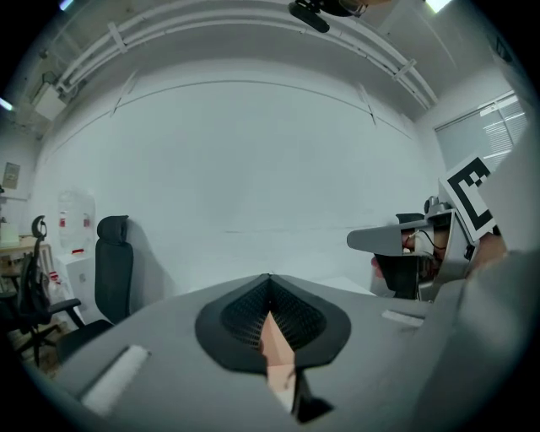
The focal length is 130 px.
Give me the depth of the spot at (216, 105).
Options: 127 cm | 18 cm | 35 cm | 67 cm
67 cm
Estimate the distance that separates the spot at (216, 105) and the spot at (297, 96).
Options: 60 cm | 89 cm
60 cm
Looking at this photo, what's the depth of the spot at (353, 172)?
Options: 78 cm | 40 cm | 151 cm
78 cm
Tell me the distance from the viewpoint to the spot at (168, 198).
Options: 34 cm | 60 cm
60 cm
Where along the depth axis is the spot at (342, 110), counting from the camera?
Options: 82 cm | 55 cm | 123 cm | 184 cm
82 cm
